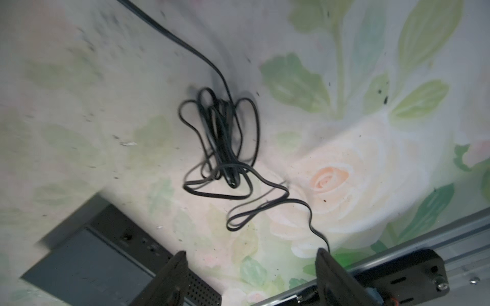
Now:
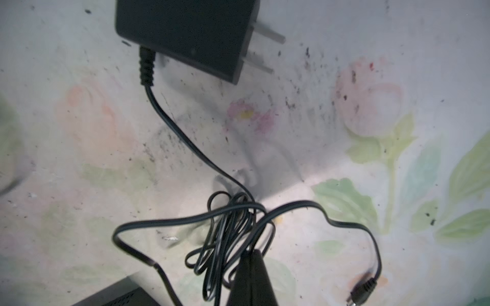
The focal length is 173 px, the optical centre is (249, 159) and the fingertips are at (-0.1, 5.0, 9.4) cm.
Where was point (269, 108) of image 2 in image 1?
out of view
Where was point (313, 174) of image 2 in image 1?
[258, 51]
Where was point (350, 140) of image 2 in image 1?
[290, 2]
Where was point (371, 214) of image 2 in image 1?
[323, 96]
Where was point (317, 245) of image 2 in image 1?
[274, 139]
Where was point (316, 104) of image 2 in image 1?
out of view
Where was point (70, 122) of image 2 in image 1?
out of view
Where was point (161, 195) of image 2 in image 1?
[109, 92]
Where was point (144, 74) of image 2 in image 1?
out of view
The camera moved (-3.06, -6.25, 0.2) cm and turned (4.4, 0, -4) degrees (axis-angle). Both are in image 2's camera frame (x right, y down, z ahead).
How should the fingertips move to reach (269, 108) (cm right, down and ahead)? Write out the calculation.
In image 1: out of view, so can't triangulate
Depth by eye: about 9.6 cm
Right of the camera: about 1.2 cm
Down from the camera: about -2.7 cm
Offset = (right, down, depth) - fingertips = (1.2, -2.7, 9.6) - (-0.1, 5.0, 9.4) = (1.3, -7.7, 0.2) cm
Would the fingertips close on that exact spot? no
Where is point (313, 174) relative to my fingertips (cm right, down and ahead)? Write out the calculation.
In image 1: (258, 51)
Lens distortion: small
Without the rotation = (258, 51) rotated by (-4.4, 0, 4) degrees = (264, 69)
Parallax in y = 69 - 174 = -105 px
Pixels from centre = 69 - 159 = -90 px
Depth = (focal length * move down - pixels from centre * move ahead) / parallax = (173 * (-6.25) - (-90) * 0.2) / (-105) = (-1081.25 - (-18)) / (-105) = -1063.25 / (-105) = 10.1 cm
Right of the camera = (x - centre x) * depth / focal length = (313 - 249) * 10.1 / 173 = 3.7 cm
Down from the camera = (y - centre y) * depth / focal length = (174 - 159) * 10.1 / 173 = 0.9 cm
Offset = (right, down, depth) - fingertips = (3.7, 0.9, 10.1) - (-0.1, 5.0, 9.4) = (3.8, -4.1, 0.7) cm
Would the fingertips close on that exact spot? no
